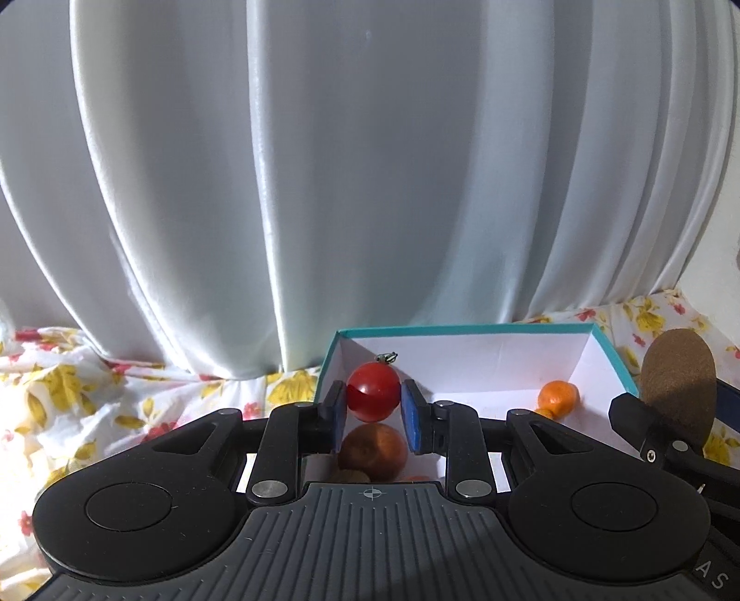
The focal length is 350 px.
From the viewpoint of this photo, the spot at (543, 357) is 35.7 cm away.
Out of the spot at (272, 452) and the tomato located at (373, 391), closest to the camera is the spot at (272, 452).
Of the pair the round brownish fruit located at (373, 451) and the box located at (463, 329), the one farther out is the box.
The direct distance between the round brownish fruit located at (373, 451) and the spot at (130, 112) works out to 37.6 cm.
